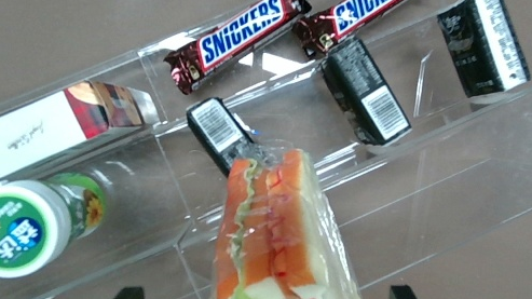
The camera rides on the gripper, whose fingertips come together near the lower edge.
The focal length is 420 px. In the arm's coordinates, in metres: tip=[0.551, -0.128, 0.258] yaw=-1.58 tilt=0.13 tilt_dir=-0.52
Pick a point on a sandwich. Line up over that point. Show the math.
Sandwich: at (284, 284)
Going straight down, the gripper lands at: (271, 281)
Error right in the image ≈ 0.005 m
Error up in the image ≈ -0.001 m
Image right, in the arm's axes = (cos(yaw), sin(yaw)) = (cos(-1.58), sin(-1.58)) = (-0.009, -1.000)
Image up, in the arm's axes = (-sin(yaw), cos(yaw)) = (1.000, -0.009)
Move = error right × image right + error up × image up = 0.005 × (-0.009, -1.000) + (-0.001) × (1.000, -0.009) = (-0.001, -0.005) m
Target = tip + move = (0.551, -0.128) + (-0.001, -0.005) = (0.550, -0.133) m
Length of the move = √((-0.001)² + (-0.005)²) = 0.005 m
Lined up before moving (within 0.02 m)? 0.005 < 0.02, so yes
